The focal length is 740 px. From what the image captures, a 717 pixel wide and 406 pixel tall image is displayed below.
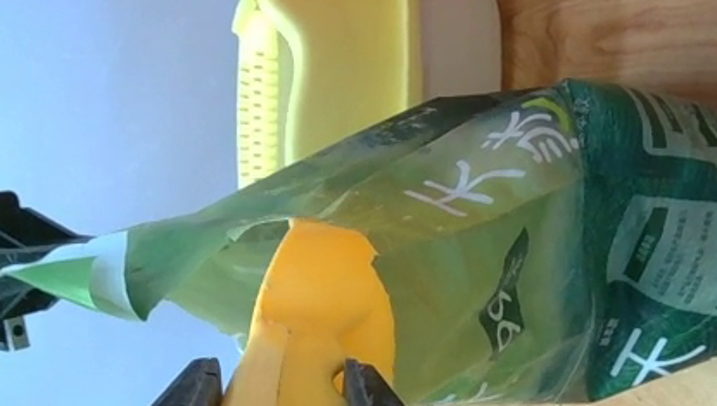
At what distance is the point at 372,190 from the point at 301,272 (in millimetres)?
78

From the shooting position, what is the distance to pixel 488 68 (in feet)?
1.643

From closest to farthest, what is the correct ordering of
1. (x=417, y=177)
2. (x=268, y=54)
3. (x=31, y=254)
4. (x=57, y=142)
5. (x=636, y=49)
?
1. (x=417, y=177)
2. (x=31, y=254)
3. (x=636, y=49)
4. (x=268, y=54)
5. (x=57, y=142)

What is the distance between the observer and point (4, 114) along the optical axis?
2.830ft

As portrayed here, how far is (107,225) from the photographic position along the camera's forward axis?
935 mm

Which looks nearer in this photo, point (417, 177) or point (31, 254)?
point (417, 177)

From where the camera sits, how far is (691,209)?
0.274 m

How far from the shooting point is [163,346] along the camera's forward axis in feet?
3.270

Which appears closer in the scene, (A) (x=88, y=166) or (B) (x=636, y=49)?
(B) (x=636, y=49)

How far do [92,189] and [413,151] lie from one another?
736 millimetres

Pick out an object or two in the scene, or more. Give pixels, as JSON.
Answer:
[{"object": "yellow-orange scoop", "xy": [308, 320]}]

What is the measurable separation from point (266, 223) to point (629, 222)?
0.414 ft

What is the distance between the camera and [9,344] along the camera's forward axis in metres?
0.351

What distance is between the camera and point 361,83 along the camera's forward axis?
45.7 cm

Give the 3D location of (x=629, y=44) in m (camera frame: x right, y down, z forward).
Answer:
(0.142, -0.083, 0.419)

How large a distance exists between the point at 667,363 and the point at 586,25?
0.220 m

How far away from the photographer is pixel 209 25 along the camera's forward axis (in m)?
0.951

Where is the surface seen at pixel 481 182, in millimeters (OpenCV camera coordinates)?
(40, -6, 254)
